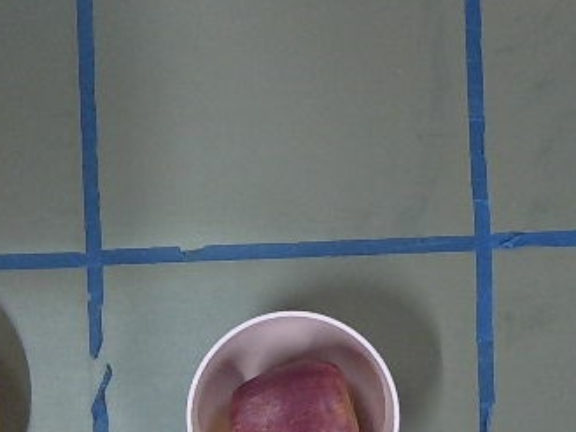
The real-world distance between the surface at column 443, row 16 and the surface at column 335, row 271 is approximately 6.8 inches.
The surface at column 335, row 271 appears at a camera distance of 20.1 inches.
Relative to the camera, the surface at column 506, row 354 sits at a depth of 19.6 inches.
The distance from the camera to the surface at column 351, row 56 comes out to 19.8 inches.
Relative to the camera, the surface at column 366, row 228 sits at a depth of 19.9 inches.
